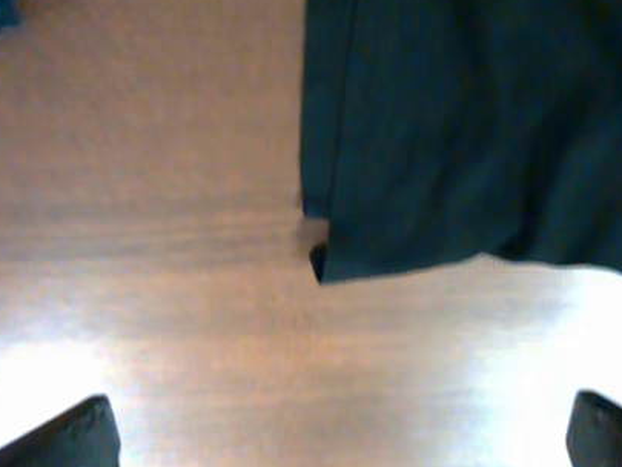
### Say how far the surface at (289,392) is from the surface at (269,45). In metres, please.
0.222 m.

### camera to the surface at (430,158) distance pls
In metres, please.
0.293 m.

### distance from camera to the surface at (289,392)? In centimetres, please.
34.1 cm.

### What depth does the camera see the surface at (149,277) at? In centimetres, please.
31.6 cm.

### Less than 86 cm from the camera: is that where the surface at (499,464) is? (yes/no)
Yes.

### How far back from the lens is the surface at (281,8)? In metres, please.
0.273 m.

